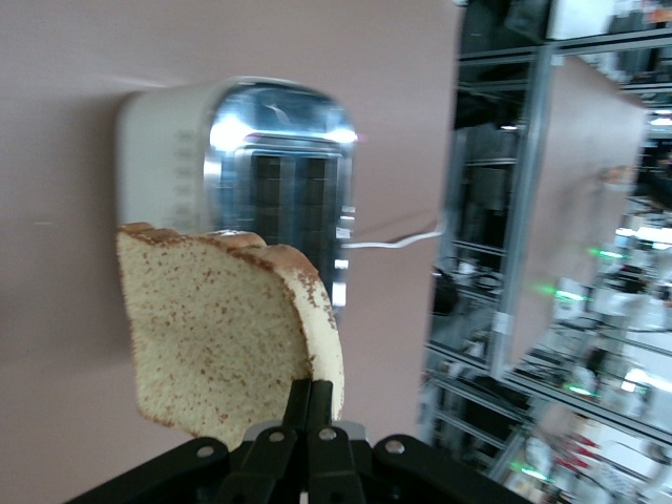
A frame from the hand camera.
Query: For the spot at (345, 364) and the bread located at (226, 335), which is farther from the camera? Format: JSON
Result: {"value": "spot at (345, 364)"}
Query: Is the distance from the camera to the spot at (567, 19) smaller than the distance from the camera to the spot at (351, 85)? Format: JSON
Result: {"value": false}
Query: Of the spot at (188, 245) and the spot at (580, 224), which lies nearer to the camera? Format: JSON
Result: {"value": "spot at (188, 245)"}
